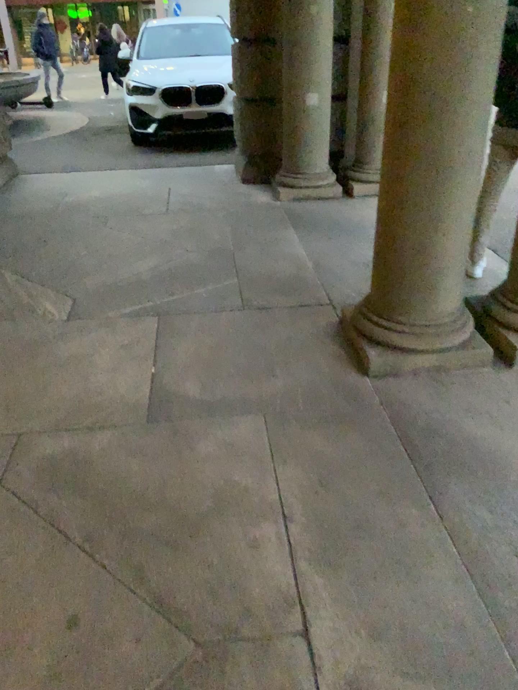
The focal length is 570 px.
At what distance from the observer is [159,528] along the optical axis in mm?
1856

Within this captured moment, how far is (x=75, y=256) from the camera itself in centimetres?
405

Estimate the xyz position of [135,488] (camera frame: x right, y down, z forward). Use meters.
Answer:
(-0.43, 0.53, 2.02)

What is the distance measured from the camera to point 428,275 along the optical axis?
2.53m

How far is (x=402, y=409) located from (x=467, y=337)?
23.1 inches

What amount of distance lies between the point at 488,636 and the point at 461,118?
177 cm

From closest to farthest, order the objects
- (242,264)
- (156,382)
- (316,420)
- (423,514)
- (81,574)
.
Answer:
(81,574)
(423,514)
(316,420)
(156,382)
(242,264)

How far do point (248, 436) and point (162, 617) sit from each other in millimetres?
816

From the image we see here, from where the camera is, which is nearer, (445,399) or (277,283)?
(445,399)

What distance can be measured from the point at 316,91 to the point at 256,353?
310 centimetres

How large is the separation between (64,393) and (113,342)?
1.53ft

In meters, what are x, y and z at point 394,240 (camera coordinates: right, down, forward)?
(0.59, -0.43, 2.50)

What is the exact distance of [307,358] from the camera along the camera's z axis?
279 centimetres

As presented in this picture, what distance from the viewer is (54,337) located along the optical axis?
9.84 feet

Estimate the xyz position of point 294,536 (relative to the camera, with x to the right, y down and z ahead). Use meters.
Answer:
(0.11, 0.63, 1.82)

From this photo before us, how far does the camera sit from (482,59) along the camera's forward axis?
6.88ft

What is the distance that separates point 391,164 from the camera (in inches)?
93.2

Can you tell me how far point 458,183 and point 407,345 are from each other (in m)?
0.75

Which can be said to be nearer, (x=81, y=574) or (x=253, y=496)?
(x=81, y=574)

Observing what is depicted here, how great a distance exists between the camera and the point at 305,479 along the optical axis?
2.05 meters

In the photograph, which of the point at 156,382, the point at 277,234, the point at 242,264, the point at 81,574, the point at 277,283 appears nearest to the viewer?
the point at 81,574

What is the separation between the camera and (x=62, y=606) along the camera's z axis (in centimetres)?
162

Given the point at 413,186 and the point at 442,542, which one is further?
the point at 413,186
